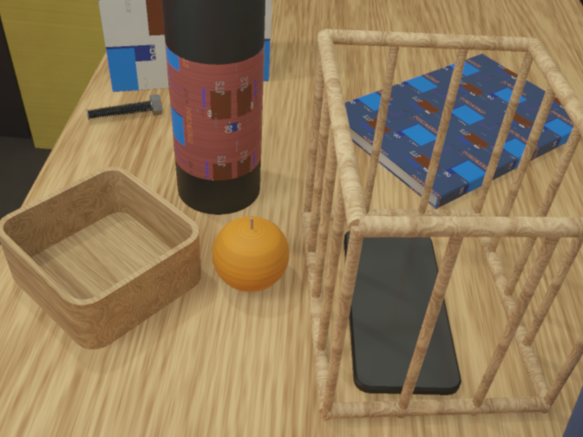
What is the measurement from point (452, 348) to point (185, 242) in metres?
0.213

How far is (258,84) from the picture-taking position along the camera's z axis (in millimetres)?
516

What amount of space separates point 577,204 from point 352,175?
37.3 centimetres

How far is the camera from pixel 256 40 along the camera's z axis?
0.487 metres

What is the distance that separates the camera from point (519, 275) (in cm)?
49.7

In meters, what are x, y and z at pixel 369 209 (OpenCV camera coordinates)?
(0.069, -0.008, 0.577)

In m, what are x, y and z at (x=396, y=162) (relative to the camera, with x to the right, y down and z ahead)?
(0.103, -0.055, 0.631)

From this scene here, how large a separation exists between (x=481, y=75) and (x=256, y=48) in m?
0.373

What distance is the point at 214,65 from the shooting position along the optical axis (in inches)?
18.95

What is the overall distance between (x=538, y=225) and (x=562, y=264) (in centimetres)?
11.6

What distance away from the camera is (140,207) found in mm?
548

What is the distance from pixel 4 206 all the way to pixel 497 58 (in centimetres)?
130.8

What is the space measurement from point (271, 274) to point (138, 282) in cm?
9.7

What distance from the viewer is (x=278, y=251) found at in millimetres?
492

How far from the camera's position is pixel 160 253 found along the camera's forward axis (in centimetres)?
54.1

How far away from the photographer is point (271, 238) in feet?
1.615

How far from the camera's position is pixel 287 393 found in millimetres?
454

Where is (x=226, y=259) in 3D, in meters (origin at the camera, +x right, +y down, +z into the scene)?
(-0.048, 0.031, 0.488)
